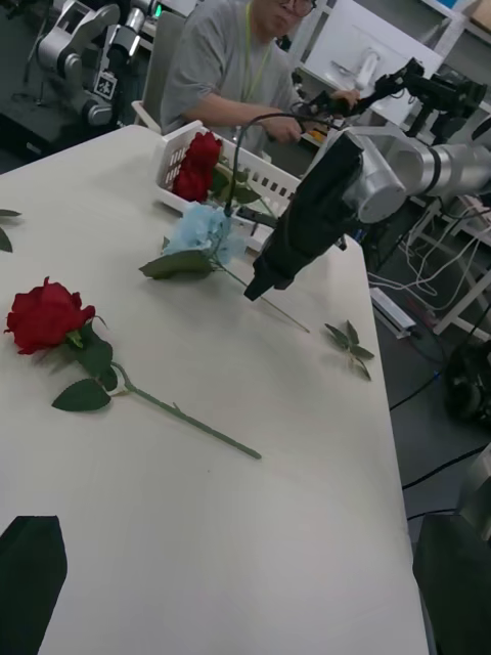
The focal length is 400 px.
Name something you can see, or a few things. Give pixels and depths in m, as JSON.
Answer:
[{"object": "blue flower", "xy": [199, 229], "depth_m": 0.610}, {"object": "red flower", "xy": [45, 312], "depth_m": 0.401}]

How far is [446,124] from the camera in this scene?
3.672ft

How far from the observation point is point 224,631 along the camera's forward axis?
32.1cm

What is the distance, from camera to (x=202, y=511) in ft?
1.27

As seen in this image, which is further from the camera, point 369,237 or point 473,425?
point 473,425

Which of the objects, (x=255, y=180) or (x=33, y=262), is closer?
(x=33, y=262)

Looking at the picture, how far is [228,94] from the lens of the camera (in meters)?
1.32

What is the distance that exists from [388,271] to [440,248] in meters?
1.30

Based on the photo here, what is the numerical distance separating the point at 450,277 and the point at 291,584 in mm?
4154

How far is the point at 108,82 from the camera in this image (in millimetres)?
1844

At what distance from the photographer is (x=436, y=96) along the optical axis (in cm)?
114.9

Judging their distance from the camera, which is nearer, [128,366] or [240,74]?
[128,366]

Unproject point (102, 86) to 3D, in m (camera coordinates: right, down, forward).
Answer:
(-0.661, -1.138, 1.871)

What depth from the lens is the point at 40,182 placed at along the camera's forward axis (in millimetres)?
682

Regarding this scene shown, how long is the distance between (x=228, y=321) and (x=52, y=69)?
1.97 meters

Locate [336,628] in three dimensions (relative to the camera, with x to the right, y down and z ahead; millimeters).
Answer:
(84, 274, 361)

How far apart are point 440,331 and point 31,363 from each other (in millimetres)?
2932

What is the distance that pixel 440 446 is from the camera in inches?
77.48
